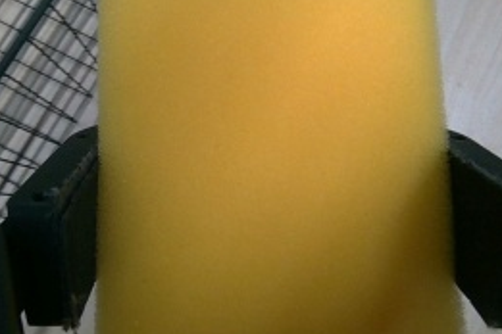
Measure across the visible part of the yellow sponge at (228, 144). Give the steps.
True size ≈ 6.7 cm
Edges: (100, 144), (445, 144)
Size in the image = 445 − 100 = 345 px
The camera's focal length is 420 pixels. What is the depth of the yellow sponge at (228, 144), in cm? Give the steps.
Depth = focal length × true size ÷ size in the image = 420 × 6.7 ÷ 345 = 8.2 cm
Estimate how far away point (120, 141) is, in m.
0.08
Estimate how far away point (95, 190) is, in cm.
7.9
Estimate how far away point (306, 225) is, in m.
0.08
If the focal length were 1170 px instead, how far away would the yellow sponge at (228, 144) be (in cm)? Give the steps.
Depth = focal length × true size ÷ size in the image = 1170 × 6.7 ÷ 345 = 22.7 cm
